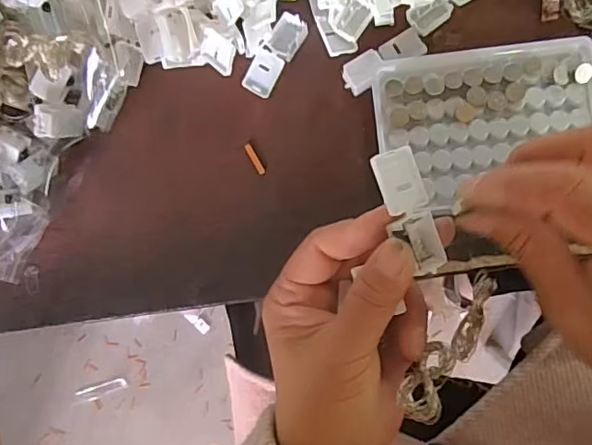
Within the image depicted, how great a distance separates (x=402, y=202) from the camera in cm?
23.4

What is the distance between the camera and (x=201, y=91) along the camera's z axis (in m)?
0.363

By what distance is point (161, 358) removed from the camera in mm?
1088

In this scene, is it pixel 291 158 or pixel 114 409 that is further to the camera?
pixel 114 409

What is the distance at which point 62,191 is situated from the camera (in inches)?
14.36

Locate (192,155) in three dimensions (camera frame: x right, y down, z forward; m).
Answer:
(-0.068, -0.045, 0.360)

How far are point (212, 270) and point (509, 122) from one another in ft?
0.669

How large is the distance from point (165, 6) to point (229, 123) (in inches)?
3.16

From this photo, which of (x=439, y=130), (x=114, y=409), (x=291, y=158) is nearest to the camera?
(x=439, y=130)

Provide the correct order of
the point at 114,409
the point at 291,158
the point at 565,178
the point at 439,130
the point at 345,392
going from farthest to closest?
the point at 114,409 > the point at 291,158 > the point at 439,130 > the point at 345,392 > the point at 565,178

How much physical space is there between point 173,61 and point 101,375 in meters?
0.915

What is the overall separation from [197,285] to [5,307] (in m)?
0.129

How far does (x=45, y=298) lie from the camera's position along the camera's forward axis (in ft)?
1.185

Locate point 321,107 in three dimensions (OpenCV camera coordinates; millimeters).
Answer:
(17, -76, 354)

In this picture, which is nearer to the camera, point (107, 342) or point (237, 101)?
point (237, 101)

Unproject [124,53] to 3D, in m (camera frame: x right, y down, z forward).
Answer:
(-0.112, -0.110, 0.356)

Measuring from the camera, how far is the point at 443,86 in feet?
1.041

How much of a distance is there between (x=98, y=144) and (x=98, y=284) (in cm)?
9.2

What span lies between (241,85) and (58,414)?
38.48 inches

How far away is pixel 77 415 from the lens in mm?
1090

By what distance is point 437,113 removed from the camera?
1.053ft

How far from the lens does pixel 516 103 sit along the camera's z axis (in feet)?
1.032

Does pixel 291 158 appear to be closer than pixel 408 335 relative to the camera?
No
